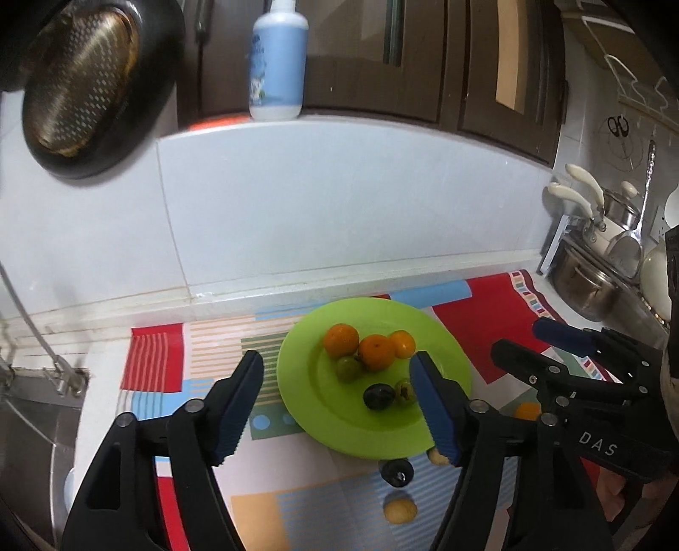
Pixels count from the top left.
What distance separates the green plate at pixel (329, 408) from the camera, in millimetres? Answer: 240 mm
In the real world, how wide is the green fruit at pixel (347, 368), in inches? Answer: 1.1 in
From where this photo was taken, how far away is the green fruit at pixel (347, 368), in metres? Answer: 0.261 m
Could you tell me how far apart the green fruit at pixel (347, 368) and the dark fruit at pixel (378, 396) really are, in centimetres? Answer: 4.6 cm
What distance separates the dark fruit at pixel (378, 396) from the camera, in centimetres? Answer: 23.3 cm
